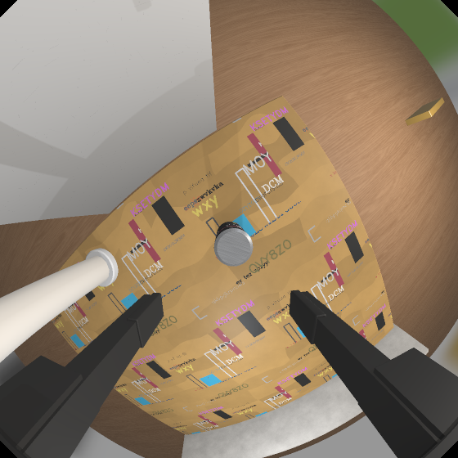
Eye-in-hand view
Gripper needs to face the can at (232, 244). What's the shift across and up/down? Use a full sentence.
The lateral and vertical move bringing the gripper in line with the can at (232, 244) is 1.0cm to the right and 2.5cm up.
Tell me how much farther the gripper must advance to line up with the can at (232, 244). Use a full sentence.
The remaining forward travel before the fingers are even with the can at (232, 244) is 13.9cm.
For the TCP to reach the surface at (325, 223), what translation is needed in the TCP frame? Use a full sentence.
The TCP reaches the surface at (325, 223) after a tool-frame translation of 22.2cm to the right, 5.3cm up and 27.4cm forward.
Quick sanity check: is the surface at (222, 200) closer than 17cm to the end effector tips? Answer yes or no.
no
is the surface at (271, 199) on the gripper's right side
Answer yes or no.
yes
Depth to the surface at (271, 199), please. Use a full sentence.
The surface at (271, 199) is at a depth of 38.6cm.
